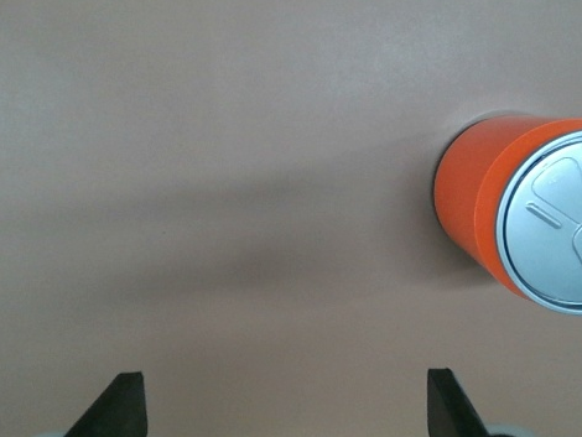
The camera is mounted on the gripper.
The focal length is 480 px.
(1) How far does the spot at (448,124) lie from the point of view of this shot?
Solution: 58.0 centimetres from the camera.
(2) I want to know how far the spot at (448,124) is from the spot at (445,360).
Solution: I'd say 32.2 centimetres.
(3) Give me the range from the camera to the spot at (348,256).
Solution: About 62.8 centimetres.
